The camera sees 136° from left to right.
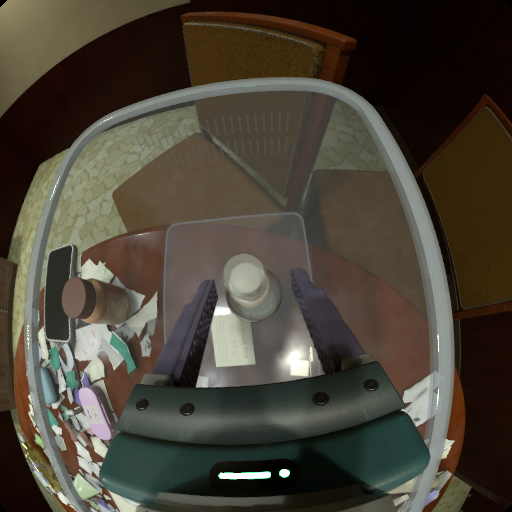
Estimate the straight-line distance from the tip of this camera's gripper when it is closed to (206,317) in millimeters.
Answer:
52

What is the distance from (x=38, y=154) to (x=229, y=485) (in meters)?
3.125

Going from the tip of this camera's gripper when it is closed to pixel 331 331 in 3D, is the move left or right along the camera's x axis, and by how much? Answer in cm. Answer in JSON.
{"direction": "right", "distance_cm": 3.5}

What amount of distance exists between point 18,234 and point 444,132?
3.599 meters

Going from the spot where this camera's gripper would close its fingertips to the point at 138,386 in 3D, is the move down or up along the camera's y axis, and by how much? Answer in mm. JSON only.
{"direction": "down", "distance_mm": 21}

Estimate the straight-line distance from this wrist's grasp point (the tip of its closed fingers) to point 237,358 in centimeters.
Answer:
9.5

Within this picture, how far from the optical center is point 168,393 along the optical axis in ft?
0.173

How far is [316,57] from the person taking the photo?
0.201 m

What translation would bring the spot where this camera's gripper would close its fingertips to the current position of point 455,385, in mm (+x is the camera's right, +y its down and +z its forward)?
(285, 162, 2)

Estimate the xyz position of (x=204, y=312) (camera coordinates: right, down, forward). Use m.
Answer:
(-0.031, 0.034, 0.123)

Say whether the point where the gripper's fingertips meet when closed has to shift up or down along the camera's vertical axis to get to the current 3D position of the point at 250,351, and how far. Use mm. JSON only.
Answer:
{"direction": "down", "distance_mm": 77}

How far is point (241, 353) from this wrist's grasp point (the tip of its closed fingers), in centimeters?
9.0

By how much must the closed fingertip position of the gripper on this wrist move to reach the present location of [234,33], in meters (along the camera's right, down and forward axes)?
(-0.039, -0.447, 0.084)

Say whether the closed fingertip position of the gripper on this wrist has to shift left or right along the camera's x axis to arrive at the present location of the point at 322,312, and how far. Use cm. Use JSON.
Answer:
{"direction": "right", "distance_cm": 3.5}

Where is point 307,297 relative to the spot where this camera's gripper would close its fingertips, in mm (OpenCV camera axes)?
(32, 2, -47)

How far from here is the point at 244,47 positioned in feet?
0.878

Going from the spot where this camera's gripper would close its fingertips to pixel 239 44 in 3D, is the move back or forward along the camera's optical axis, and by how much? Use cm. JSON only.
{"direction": "forward", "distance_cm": 10.1}

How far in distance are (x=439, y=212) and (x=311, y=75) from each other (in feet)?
1.954

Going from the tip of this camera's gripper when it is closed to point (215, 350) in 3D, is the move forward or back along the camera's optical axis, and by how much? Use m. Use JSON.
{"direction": "forward", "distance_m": 0.042}

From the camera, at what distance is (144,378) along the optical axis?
66mm
